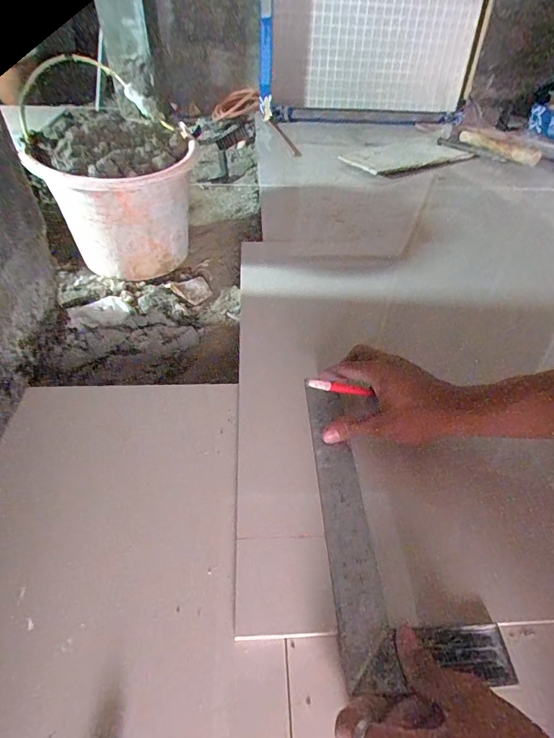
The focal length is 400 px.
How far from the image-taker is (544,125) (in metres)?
1.158

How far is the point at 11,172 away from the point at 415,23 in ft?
3.836

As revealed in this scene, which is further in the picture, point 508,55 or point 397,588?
point 508,55

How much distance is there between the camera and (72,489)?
400 millimetres

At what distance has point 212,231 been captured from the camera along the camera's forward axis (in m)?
0.833

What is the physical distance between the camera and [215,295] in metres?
0.694

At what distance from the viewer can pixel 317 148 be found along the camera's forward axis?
3.657 feet

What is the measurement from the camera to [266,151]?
107.7cm

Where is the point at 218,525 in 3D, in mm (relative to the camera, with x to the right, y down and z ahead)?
(-55, 146, 374)

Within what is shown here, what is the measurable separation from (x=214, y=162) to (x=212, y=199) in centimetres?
19.9

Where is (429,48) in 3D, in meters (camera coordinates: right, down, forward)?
(0.426, -0.894, 1.120)

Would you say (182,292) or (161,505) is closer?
(161,505)

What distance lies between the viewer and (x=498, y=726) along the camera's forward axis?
0.234 m

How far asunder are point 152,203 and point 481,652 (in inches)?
25.21

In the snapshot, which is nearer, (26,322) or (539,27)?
(26,322)

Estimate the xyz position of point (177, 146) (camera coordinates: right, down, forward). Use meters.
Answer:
(-0.157, -0.352, 0.635)

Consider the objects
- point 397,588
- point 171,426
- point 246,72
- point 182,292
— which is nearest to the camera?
point 397,588

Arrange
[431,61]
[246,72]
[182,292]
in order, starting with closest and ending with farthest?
[182,292], [431,61], [246,72]

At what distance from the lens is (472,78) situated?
1157 mm

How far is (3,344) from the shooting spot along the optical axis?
443mm

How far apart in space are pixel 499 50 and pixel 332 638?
151.7 cm

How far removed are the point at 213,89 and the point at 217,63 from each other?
230 mm

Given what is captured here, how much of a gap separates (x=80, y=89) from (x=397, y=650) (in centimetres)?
151.7
